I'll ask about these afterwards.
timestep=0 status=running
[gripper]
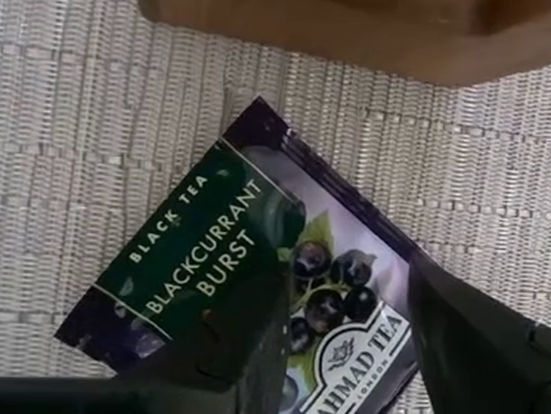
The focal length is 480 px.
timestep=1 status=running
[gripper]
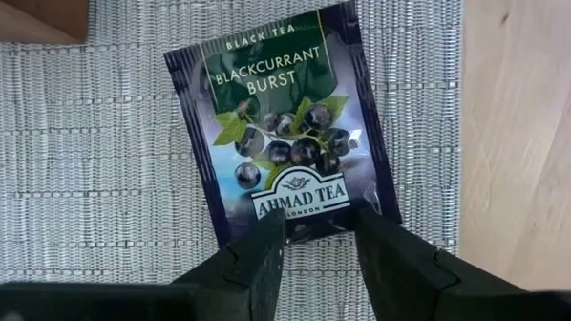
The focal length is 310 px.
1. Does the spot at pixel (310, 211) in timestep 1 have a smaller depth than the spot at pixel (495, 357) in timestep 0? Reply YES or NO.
NO
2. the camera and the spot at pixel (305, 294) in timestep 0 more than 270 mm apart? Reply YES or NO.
NO
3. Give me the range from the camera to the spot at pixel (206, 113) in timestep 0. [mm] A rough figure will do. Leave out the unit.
112
